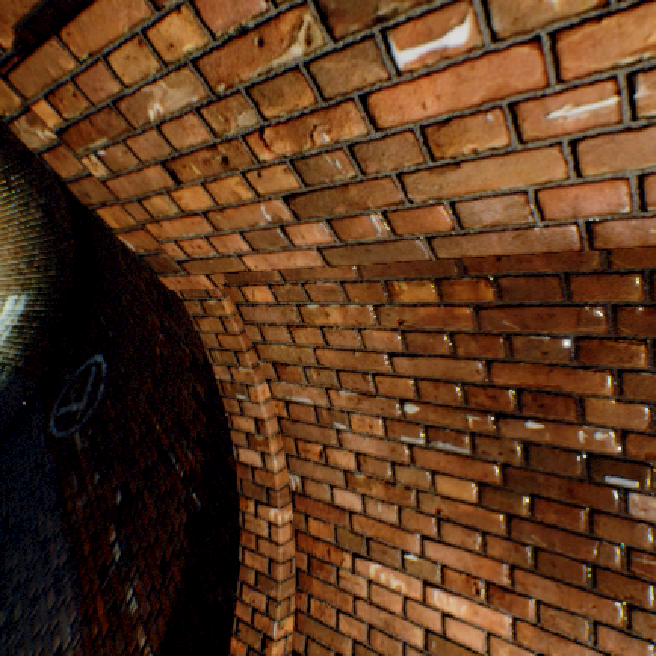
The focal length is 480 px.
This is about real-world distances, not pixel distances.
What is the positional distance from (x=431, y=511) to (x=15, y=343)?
732 centimetres

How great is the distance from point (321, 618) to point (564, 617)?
1037mm

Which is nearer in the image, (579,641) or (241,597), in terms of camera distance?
(579,641)

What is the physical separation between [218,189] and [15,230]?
830 cm

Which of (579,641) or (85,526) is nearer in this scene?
(579,641)

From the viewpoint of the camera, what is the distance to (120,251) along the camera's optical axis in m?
4.61

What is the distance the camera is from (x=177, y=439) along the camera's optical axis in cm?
351

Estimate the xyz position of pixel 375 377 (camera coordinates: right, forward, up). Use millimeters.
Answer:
(157, 1727, -167)

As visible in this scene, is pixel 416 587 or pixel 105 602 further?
pixel 105 602

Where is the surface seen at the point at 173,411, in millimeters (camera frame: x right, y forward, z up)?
(-1203, 3634, -638)

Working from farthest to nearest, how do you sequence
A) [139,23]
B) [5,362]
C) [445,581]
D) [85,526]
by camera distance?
1. [5,362]
2. [85,526]
3. [445,581]
4. [139,23]

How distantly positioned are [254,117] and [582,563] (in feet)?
5.13

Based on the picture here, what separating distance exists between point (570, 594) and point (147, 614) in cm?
262

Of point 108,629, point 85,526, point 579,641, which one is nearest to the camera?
point 579,641

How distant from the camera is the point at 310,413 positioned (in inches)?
79.2

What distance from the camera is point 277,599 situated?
2217 mm

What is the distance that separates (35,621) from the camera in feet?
11.6

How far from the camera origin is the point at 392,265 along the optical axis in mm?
1406

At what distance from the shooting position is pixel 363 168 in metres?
1.03

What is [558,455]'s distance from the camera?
4.87ft

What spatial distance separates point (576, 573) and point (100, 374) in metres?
4.77

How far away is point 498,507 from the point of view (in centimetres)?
167

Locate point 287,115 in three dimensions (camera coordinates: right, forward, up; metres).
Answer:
(-0.09, 0.98, 0.44)
